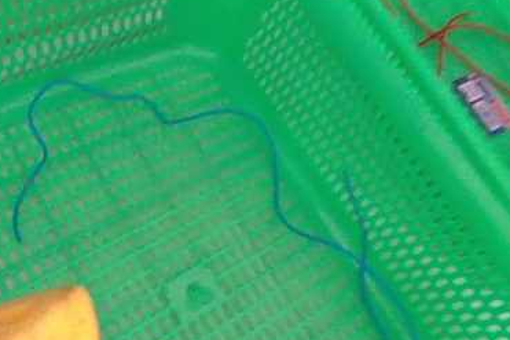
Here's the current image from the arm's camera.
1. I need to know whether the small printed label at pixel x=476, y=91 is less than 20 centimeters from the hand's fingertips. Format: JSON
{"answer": false}
